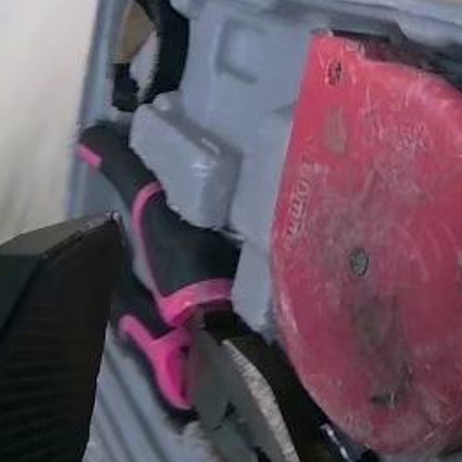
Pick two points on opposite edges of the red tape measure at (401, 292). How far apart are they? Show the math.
Physical size ~ 5.2 cm
Endpoints: (366, 446), (449, 83)
Size in the image = sqrt((449 - 366)**2 + (446 - 83)**2) = 372 px
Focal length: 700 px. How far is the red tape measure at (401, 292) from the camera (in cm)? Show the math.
Depth = focal length * physical size / size in the image = 700 * 5.2 / 372 = 9.8 cm
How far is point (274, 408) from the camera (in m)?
0.136
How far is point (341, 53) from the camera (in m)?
0.111
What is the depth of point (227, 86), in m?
0.164
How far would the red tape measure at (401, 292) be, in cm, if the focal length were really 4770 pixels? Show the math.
Depth = focal length * physical size / size in the image = 4770 * 5.2 / 372 = 66.7 cm
